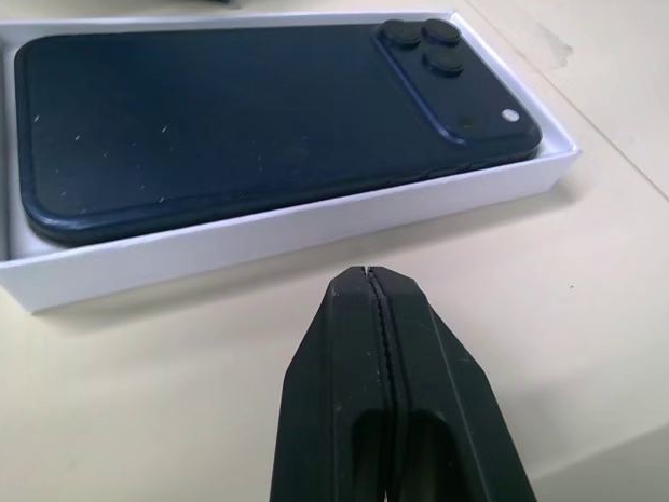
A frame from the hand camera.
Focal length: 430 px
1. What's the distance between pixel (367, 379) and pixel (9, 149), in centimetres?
14.0 centimetres
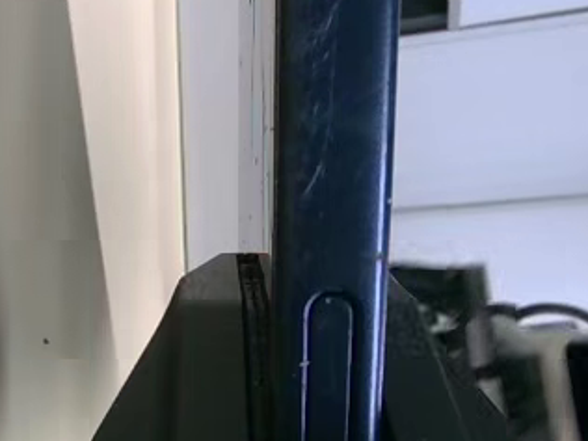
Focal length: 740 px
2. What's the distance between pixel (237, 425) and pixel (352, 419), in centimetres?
1.0 centimetres
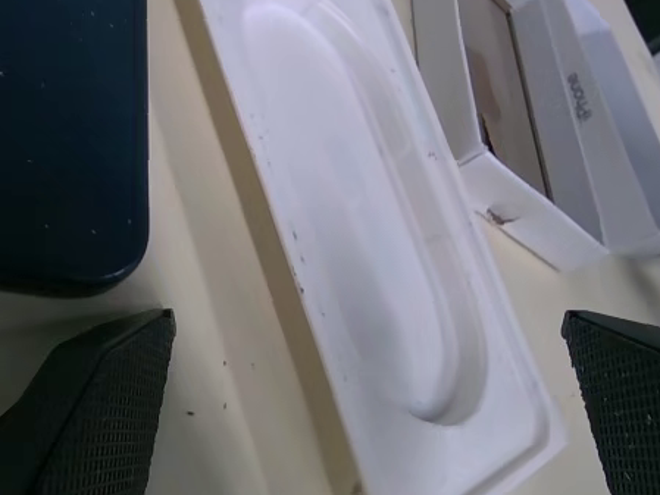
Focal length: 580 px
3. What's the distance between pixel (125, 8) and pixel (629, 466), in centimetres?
11.6 centimetres
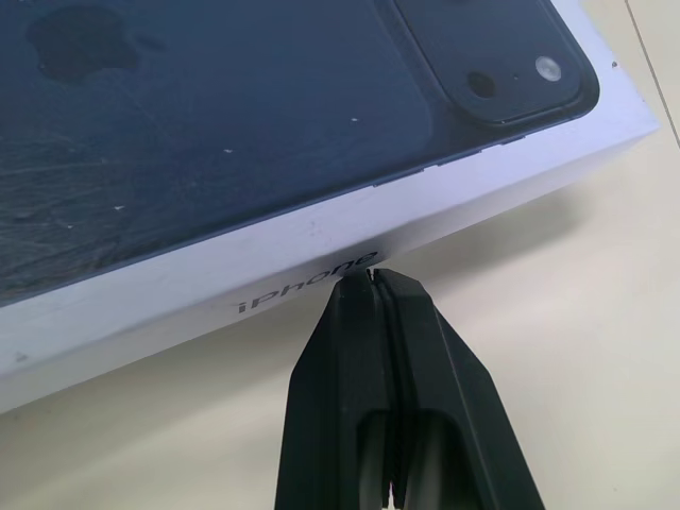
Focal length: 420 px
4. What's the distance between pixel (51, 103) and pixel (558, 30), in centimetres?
11.4 centimetres
